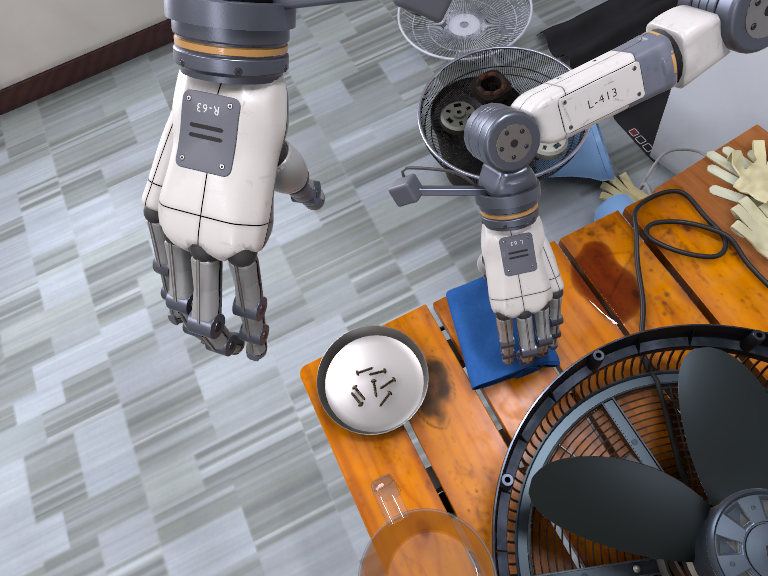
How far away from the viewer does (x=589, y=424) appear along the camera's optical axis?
2.254 ft

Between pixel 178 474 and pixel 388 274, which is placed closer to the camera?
pixel 178 474

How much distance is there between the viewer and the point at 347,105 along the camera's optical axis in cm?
188.7

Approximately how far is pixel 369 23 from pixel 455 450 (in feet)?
5.631

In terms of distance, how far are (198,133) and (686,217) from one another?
2.259 ft

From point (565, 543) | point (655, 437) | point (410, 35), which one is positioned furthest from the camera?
point (410, 35)

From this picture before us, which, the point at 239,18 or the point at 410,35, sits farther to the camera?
the point at 410,35

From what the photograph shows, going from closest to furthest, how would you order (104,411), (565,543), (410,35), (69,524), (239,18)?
(239,18)
(565,543)
(69,524)
(104,411)
(410,35)

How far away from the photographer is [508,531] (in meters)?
0.633

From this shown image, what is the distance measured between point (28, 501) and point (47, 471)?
7.6cm

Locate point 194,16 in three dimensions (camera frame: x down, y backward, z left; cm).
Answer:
(-12.8, -28.5, 8.9)

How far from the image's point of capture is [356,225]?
1.695m

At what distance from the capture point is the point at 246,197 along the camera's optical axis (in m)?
0.319

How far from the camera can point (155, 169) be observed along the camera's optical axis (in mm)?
337

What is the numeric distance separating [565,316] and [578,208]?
38.08 inches

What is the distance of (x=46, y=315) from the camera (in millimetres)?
1682

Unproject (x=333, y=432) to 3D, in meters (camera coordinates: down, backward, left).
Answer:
(0.173, -0.725, 0.061)

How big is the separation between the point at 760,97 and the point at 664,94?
592 millimetres

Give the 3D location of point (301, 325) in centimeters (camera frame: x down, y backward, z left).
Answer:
(9.8, -158.2, 21.6)

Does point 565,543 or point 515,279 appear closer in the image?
point 515,279

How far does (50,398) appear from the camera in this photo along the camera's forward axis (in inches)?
61.93

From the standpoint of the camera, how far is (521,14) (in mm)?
1936

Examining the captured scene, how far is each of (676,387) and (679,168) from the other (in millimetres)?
1107
